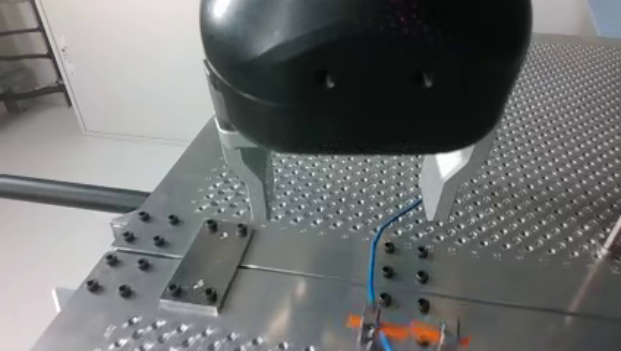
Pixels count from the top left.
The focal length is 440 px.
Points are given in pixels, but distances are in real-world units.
Between the spot at (573, 76) and the spot at (28, 38), the distance is 2033 millimetres.
The distance from the camera to the spot at (28, 38) is 1866 millimetres.
The distance from the spot at (554, 290) to the spot at (563, 148) is 249 millimetres.
The camera sees the spot at (573, 76) at a depth of 731 millimetres.
The spot at (563, 148) appears at a camera distance of 553 millimetres.
The spot at (554, 290) and the spot at (375, 225) differ in depth, and the closer of them is the spot at (554, 290).
